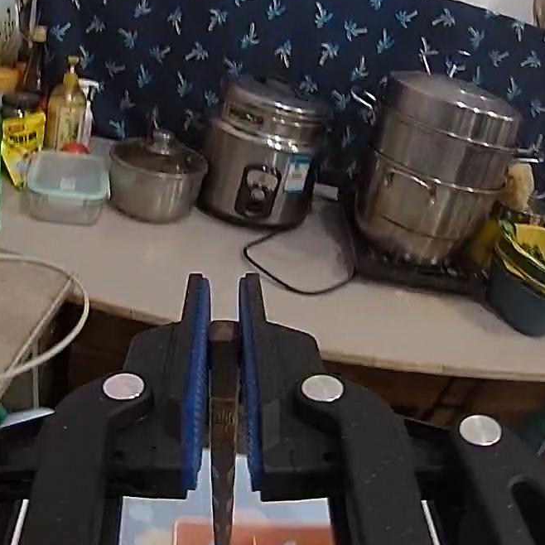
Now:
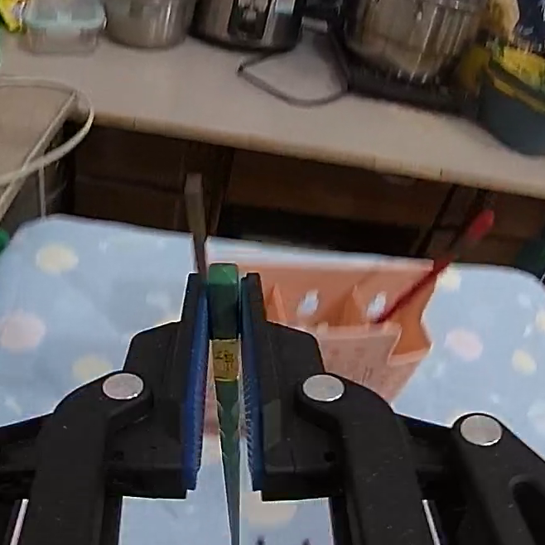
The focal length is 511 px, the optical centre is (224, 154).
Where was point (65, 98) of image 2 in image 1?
[61, 284]
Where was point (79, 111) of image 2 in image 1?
[75, 298]
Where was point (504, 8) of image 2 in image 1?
[519, 180]
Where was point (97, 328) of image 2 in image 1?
hidden
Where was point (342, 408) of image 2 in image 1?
on the gripper
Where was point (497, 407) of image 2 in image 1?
out of view
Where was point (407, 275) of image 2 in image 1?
hidden
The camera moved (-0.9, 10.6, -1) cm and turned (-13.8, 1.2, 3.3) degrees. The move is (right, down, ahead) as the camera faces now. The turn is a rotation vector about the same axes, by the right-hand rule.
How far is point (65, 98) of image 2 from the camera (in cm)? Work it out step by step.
In image 1: (61, 284)
Lens distortion: too large to triangulate
Estimated depth ≈ 68.5 cm
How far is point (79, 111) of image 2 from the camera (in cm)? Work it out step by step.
In image 1: (75, 298)
Lens distortion: too large to triangulate
Estimated depth ≈ 71.0 cm
